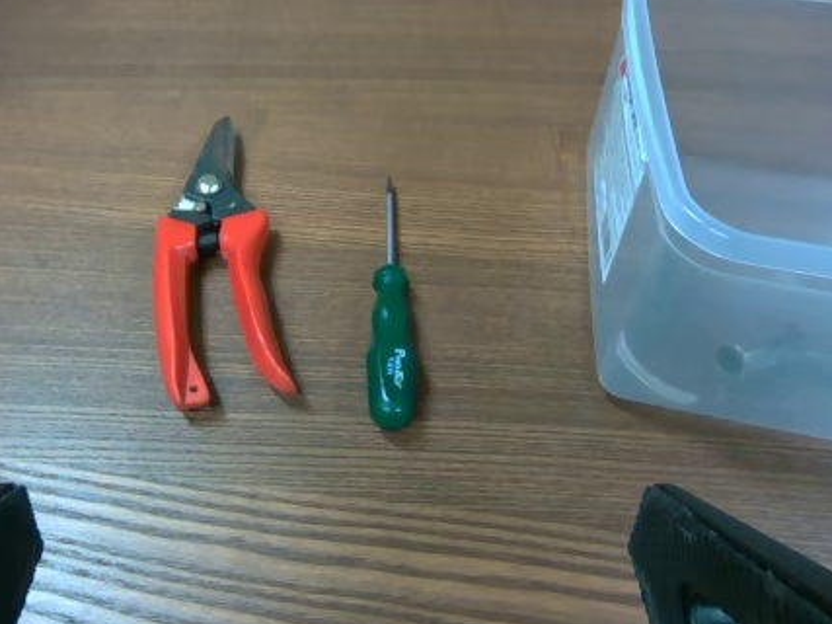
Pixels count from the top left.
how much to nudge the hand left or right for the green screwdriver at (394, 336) That's 2.1 cm to the right.
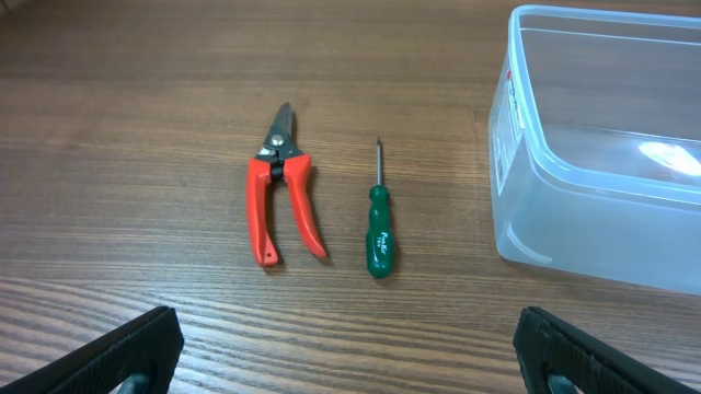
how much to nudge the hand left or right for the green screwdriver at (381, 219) That's 2.1 cm to the right.
